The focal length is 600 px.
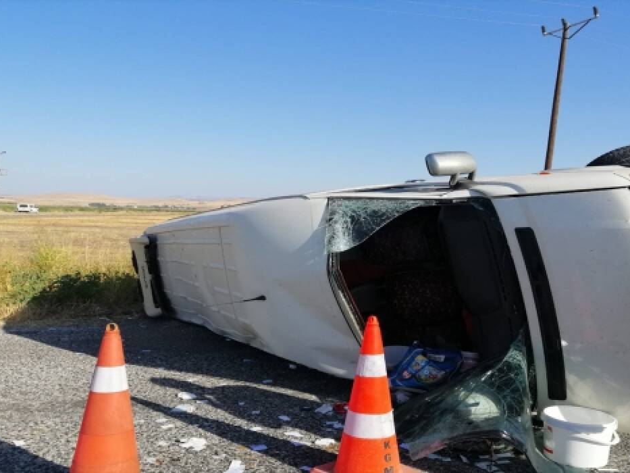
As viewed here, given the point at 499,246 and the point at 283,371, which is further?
the point at 283,371

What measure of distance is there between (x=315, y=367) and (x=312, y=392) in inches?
11.7

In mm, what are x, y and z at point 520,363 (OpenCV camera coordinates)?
(1141, 701, 3260)

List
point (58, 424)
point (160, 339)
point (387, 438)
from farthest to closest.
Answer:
point (160, 339) → point (58, 424) → point (387, 438)

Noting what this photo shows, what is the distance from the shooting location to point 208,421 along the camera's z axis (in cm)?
356

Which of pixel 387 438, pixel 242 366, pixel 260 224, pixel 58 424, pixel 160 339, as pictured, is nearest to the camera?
pixel 387 438

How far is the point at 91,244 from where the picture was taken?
19.3 meters

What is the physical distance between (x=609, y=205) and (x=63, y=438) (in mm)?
3091

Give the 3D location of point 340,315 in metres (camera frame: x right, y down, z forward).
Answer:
(0.16, 0.50, 3.78)

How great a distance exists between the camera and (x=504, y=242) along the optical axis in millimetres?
3407

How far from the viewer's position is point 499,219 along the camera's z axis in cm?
334

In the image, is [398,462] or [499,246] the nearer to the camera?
[398,462]

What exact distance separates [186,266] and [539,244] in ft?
10.9

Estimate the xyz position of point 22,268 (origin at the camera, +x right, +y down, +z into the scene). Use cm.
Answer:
(-382, 42, 813)

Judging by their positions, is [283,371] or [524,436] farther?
[283,371]

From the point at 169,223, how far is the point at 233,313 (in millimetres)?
1560

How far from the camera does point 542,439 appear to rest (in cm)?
318

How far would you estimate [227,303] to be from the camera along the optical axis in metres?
4.71

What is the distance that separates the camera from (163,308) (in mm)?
6387

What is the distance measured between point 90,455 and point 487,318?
249 centimetres

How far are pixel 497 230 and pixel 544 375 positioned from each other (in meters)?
0.85

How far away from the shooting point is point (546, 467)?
2.82 meters

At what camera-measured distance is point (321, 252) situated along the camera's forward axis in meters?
3.77
